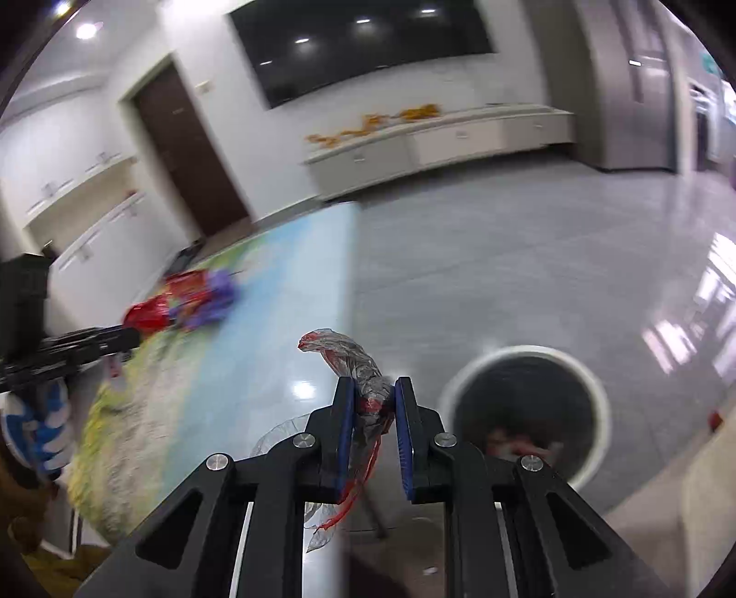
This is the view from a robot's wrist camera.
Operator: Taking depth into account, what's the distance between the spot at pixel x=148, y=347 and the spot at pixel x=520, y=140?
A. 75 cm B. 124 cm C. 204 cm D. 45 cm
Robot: C
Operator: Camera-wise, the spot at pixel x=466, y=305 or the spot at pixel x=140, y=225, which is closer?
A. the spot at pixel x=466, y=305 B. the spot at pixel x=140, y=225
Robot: A
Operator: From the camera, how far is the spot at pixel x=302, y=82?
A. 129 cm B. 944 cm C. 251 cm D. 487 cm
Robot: A
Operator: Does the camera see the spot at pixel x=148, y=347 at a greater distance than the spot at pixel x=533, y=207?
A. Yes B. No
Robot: B
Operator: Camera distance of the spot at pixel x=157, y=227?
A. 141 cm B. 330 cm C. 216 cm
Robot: C
